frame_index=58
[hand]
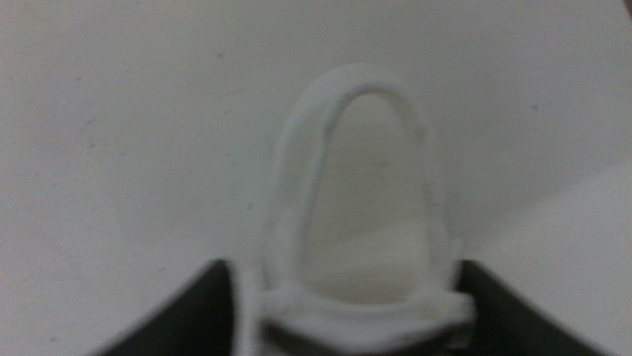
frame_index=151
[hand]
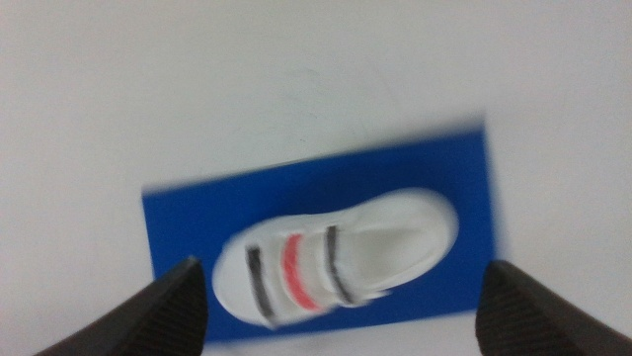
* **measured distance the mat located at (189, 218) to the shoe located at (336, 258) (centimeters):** 9.3
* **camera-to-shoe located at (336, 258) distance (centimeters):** 21.9
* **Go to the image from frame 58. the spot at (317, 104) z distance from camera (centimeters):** 13.6
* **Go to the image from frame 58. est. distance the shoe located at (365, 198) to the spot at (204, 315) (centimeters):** 6.4
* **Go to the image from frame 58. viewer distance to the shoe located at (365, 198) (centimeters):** 13.5
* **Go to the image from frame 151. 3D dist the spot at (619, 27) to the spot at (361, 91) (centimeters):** 16.1
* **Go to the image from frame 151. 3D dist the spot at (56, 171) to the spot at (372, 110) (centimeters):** 18.8
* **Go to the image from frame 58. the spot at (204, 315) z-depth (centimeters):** 8.8
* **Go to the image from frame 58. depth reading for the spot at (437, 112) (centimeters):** 13.6
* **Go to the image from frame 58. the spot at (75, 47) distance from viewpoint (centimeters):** 13.8
